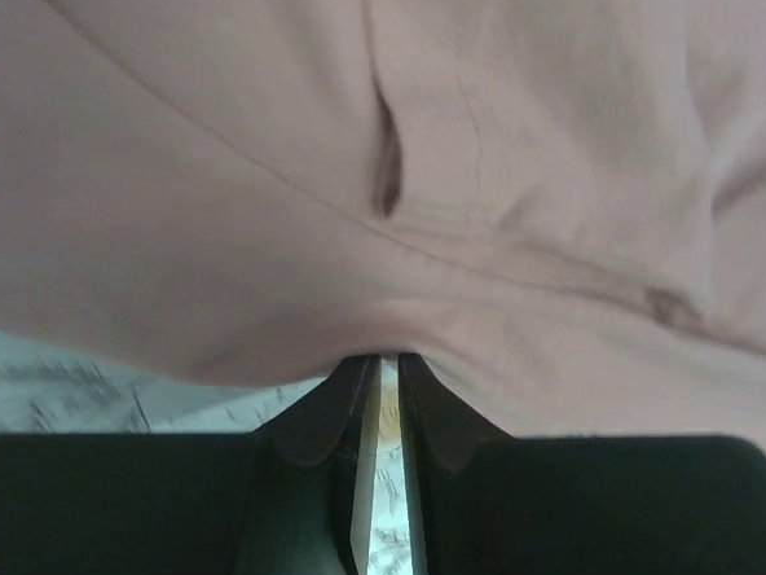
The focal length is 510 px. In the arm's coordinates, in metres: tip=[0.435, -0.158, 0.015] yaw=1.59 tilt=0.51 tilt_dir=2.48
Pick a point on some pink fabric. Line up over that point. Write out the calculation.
Pink fabric: pixel (519, 178)
Where the gripper would land: (384, 348)
Error right in the image ≈ 0.041 m
Error up in the image ≈ 0.047 m
Image right, in the arm's axes = (cos(yaw), sin(yaw)) = (cos(1.59), sin(1.59)) = (-0.019, 1.000)
Image up, in the arm's axes = (-sin(yaw), cos(yaw)) = (-1.000, -0.019)
Move = error right * image right + error up * image up = 0.041 * (-0.019, 1.000) + 0.047 * (-1.000, -0.019) = (-0.048, 0.040) m
Target = tip + move = (0.435, -0.158) + (-0.048, 0.040) = (0.387, -0.118) m
Length of the move = sqrt((-0.048)^2 + 0.040^2) = 0.062 m
Lined up before moving (within 0.02 m)? 0.062 >= 0.02, so no
